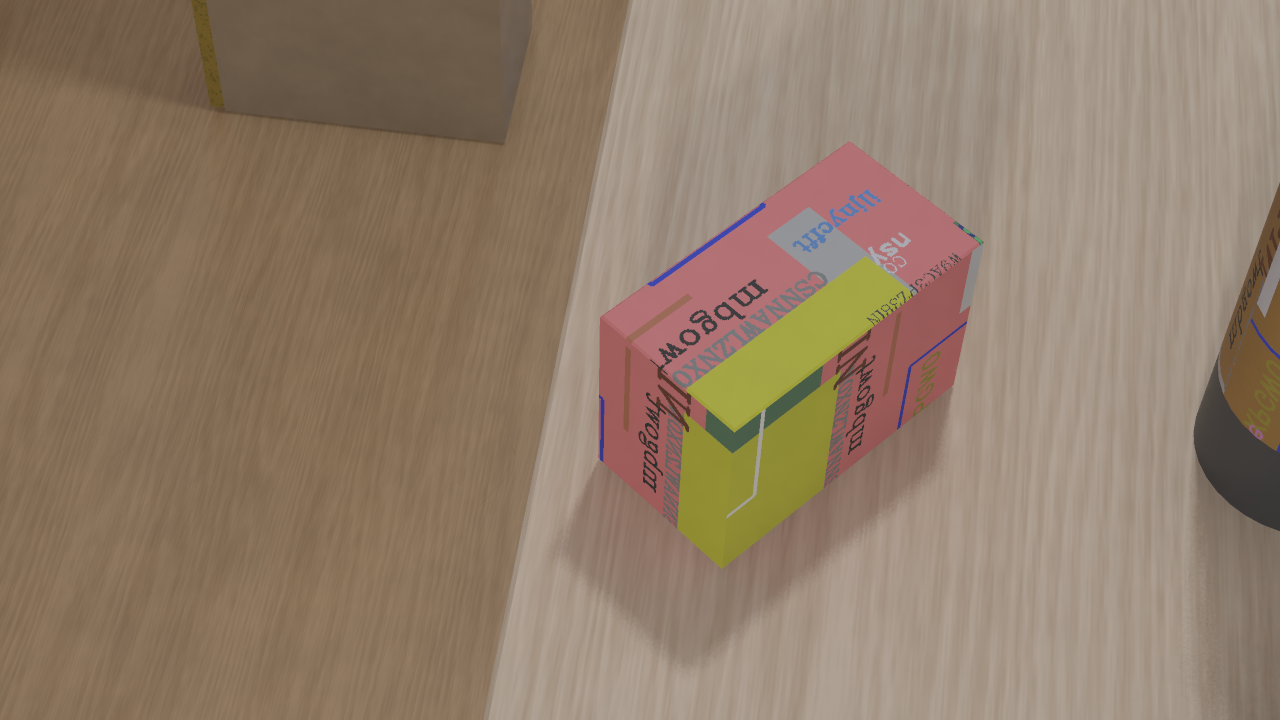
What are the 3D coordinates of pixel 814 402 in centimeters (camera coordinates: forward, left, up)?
(74.9, -5.7, -1.4)

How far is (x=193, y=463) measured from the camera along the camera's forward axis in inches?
74.99

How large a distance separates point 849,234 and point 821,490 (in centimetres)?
9.4

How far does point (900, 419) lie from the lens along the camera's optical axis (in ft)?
2.671

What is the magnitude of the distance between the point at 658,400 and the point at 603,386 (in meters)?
0.032

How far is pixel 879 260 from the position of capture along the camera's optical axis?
762 mm

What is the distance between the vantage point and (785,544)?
0.788m

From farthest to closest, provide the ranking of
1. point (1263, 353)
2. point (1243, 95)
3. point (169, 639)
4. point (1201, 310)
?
1. point (169, 639)
2. point (1243, 95)
3. point (1201, 310)
4. point (1263, 353)

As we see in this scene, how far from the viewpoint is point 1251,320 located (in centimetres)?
74.9

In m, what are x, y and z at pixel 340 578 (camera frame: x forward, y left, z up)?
(1.839, 0.241, -0.176)

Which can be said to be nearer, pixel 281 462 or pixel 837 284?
pixel 837 284

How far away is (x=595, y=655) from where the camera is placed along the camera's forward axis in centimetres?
75.9

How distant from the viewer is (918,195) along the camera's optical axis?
78.0 centimetres

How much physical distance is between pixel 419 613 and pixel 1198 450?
1088 mm

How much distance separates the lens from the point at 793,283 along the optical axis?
0.755 m

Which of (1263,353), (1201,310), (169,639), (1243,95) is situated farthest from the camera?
(169,639)

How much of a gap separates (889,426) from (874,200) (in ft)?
0.278

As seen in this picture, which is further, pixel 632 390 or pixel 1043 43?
pixel 1043 43

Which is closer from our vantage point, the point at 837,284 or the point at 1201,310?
the point at 837,284

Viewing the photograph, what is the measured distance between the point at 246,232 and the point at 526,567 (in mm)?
1333

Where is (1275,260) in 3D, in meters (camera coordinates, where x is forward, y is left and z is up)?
(0.724, -0.201, 0.032)

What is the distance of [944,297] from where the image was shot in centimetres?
77.3

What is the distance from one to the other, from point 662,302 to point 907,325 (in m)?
0.084
